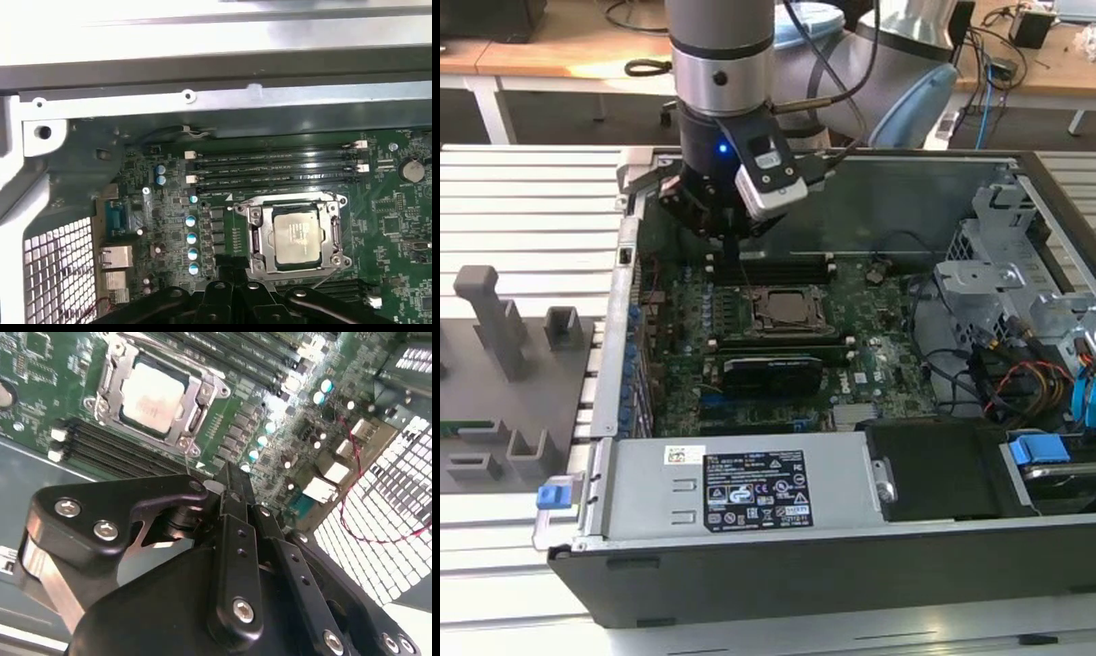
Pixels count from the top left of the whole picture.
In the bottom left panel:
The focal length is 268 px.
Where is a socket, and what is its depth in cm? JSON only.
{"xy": [154, 393], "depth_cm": 20.3}
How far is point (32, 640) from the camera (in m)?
0.128
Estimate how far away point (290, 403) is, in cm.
21.1
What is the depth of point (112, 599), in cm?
5.8
